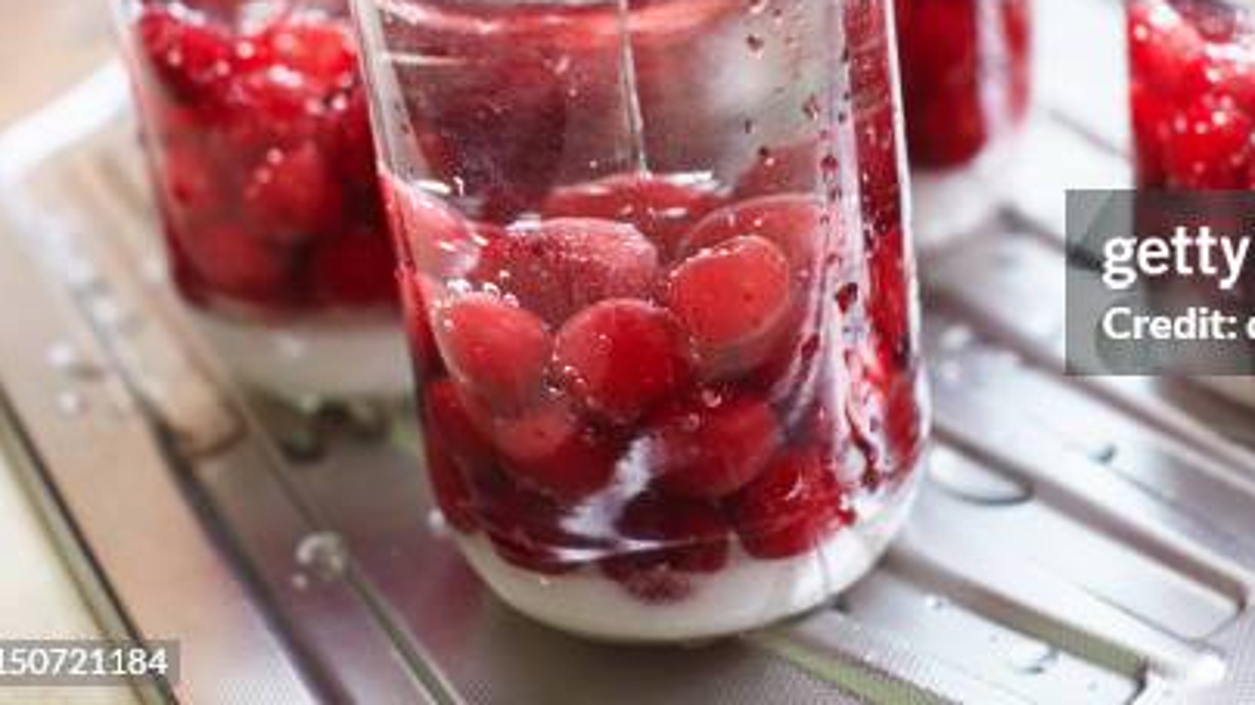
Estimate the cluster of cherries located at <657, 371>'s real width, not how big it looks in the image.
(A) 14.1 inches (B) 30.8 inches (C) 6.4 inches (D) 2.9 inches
D
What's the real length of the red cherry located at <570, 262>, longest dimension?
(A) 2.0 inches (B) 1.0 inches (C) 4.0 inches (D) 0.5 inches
B
